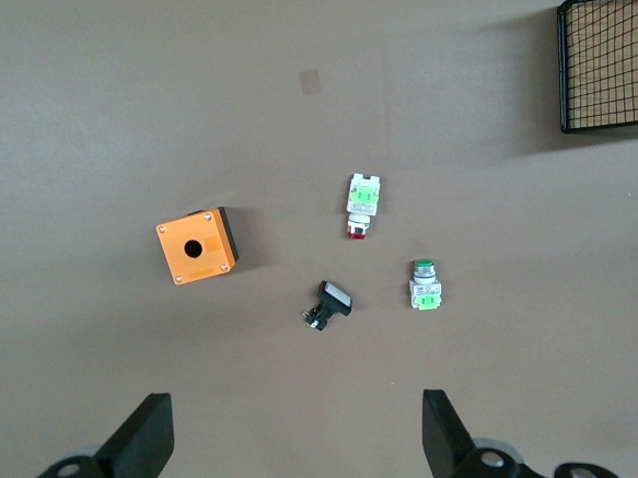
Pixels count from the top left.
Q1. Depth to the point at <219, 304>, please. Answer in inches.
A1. Around 23.2 in.

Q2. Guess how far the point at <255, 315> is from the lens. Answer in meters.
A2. Around 0.593 m.

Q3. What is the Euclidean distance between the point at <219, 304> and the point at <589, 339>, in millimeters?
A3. Around 532 mm.

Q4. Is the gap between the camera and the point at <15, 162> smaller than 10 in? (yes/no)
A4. No.

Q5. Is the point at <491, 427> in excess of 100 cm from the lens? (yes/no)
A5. No.

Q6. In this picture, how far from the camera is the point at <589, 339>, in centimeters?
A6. Around 60.0 cm.

